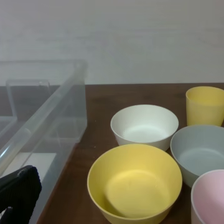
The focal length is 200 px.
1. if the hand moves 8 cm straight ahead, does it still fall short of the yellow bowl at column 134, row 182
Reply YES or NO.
YES
